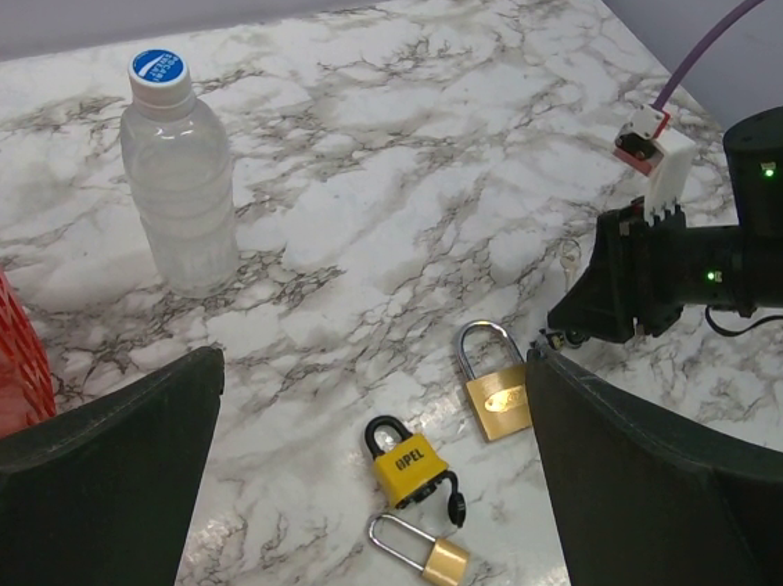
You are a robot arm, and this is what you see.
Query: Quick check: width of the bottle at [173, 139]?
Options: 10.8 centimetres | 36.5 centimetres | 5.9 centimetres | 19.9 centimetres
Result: 5.9 centimetres
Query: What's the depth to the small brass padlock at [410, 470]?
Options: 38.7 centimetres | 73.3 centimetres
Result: 38.7 centimetres
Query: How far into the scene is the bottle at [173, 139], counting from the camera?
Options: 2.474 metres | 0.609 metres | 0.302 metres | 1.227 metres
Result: 0.302 metres
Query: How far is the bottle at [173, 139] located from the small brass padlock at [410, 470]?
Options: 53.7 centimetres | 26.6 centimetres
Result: 26.6 centimetres
